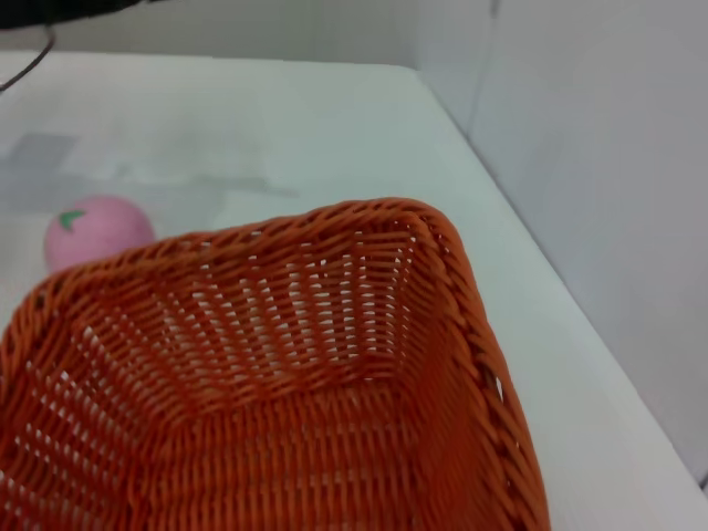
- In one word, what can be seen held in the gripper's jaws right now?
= Nothing
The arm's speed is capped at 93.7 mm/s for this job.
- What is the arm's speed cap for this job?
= 93.7 mm/s
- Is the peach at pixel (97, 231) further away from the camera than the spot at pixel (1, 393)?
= yep
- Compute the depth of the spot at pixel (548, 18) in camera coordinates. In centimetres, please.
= 52.4
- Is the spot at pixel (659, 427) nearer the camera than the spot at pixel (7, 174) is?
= yep
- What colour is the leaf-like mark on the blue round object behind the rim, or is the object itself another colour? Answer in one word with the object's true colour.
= Pink
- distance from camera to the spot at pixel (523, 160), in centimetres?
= 57.1
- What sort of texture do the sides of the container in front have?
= They have a woven, wicker-like texture with gaps between the strands.
